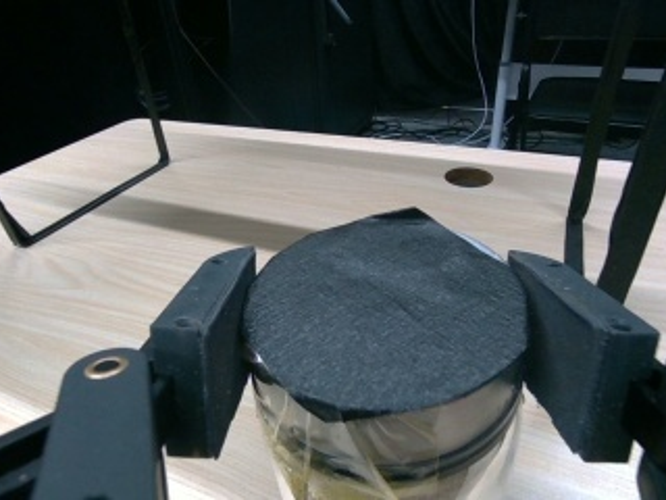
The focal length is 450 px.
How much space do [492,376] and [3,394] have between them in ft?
1.024

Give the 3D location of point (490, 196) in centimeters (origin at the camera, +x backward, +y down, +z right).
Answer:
(-43.6, -5.1, 15.3)

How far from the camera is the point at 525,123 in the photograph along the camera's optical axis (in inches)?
50.53

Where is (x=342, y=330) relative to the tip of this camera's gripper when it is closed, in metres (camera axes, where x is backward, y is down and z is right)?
(0.042, 0.006, -0.009)

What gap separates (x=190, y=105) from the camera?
5.488 feet

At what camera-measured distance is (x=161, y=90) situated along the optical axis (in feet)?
5.430

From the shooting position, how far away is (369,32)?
2105mm

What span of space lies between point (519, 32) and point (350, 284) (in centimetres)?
204.4

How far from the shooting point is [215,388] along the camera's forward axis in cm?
7.1

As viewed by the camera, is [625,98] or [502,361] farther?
[625,98]

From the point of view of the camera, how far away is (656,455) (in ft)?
0.201

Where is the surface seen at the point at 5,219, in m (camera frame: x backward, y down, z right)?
(-0.395, -0.026, -0.285)

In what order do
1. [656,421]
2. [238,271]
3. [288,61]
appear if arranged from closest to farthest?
1. [656,421]
2. [238,271]
3. [288,61]

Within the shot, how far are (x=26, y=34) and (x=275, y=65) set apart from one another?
81.8 cm

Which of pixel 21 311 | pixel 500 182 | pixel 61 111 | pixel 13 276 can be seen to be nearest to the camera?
pixel 21 311

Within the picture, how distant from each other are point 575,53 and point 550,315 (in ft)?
6.696

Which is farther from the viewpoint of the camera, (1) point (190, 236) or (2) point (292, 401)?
(1) point (190, 236)

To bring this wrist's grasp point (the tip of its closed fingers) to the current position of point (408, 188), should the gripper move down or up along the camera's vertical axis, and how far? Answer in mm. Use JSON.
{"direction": "up", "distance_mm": 69}

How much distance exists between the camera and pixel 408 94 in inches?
90.98

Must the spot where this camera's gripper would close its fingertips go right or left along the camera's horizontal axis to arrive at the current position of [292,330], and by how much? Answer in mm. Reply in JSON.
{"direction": "left", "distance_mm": 17}

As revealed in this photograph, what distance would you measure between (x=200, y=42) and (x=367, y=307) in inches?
71.92

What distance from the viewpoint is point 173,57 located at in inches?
62.00

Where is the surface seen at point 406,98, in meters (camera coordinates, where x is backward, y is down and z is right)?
(-2.324, -0.779, 0.383)

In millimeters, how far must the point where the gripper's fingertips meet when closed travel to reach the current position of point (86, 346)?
264

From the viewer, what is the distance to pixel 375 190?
463 millimetres

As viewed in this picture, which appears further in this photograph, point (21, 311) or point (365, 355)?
point (21, 311)

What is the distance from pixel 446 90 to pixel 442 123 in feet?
0.580
